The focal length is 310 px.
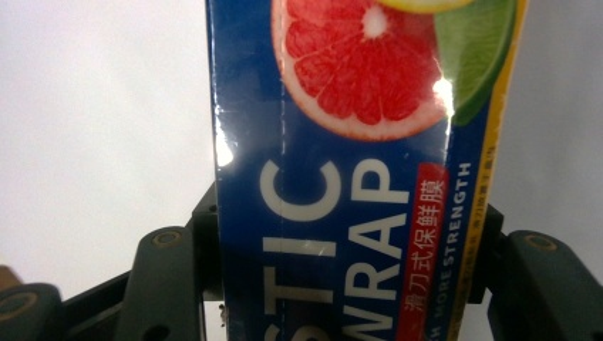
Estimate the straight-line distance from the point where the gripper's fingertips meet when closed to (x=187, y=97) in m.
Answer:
0.072

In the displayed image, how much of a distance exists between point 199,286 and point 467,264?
0.058m

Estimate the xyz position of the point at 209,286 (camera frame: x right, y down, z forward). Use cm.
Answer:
(-2.3, 3.0, 7.9)

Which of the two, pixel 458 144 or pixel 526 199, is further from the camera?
pixel 526 199

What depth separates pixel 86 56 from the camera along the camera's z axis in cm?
13.6

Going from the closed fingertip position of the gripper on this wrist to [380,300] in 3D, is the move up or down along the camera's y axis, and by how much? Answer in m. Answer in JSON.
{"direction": "down", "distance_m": 0.022}

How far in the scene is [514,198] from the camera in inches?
4.61

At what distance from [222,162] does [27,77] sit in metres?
0.143

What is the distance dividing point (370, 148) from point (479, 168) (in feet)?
0.073

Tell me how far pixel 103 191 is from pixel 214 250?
11.2 cm

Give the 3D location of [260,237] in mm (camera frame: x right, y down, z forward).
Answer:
(-9, 15, 70)

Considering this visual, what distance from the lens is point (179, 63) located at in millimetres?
128

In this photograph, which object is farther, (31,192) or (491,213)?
(31,192)

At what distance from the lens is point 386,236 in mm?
67

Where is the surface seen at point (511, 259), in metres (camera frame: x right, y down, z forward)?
(0.047, 0.020, 0.068)

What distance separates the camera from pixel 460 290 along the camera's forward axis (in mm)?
69

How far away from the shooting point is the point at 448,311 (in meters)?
0.071

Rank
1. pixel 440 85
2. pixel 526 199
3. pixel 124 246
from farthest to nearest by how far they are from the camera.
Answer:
pixel 124 246
pixel 526 199
pixel 440 85

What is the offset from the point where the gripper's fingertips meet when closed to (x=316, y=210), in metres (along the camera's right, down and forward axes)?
(-0.006, 0.000, -0.045)

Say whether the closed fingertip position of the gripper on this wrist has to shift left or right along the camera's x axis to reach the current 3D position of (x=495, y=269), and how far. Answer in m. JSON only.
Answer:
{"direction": "right", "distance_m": 0.038}

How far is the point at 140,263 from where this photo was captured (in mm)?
65

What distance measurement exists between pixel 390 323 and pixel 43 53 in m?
0.178

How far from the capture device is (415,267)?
0.223ft

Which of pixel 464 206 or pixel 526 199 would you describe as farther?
pixel 526 199

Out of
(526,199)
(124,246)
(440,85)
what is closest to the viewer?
(440,85)

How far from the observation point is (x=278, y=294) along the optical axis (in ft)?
0.240
